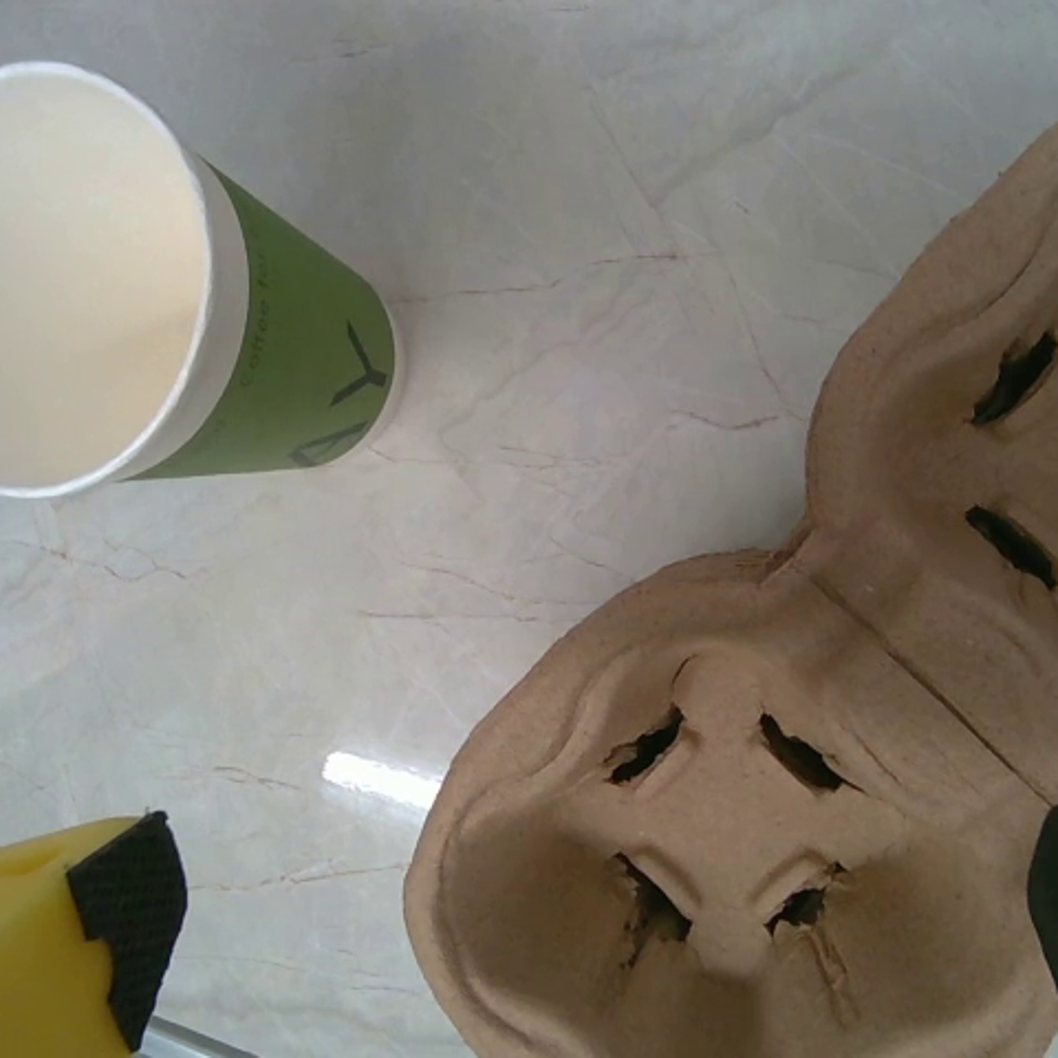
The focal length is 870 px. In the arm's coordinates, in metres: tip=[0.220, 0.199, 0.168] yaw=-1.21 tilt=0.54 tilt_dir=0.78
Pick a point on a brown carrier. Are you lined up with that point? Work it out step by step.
Brown carrier: pixel (887, 728)
Going straight down, the gripper lands at: (706, 710)
Offset right in the picture: about 0.033 m
Offset up in the picture: about 0.003 m
Picture right, in the arm's axes = (cos(yaw), sin(yaw)) = (cos(-1.21), sin(-1.21)) = (0.353, -0.936)
Picture up, in the arm's axes = (-sin(yaw), cos(yaw)) = (0.936, 0.353)
Move = offset right * picture right + offset up * picture up = 0.033 * (0.353, -0.936) + 0.003 * (0.936, 0.353) = (0.014, -0.030) m
Target = tip + move = (0.220, 0.199) + (0.014, -0.030) = (0.234, 0.169) m
Length of the move = sqrt(0.014^2 + (-0.030)^2) = 0.033 m
Lined up (within 0.02 m)? 0.033 >= 0.02, so no
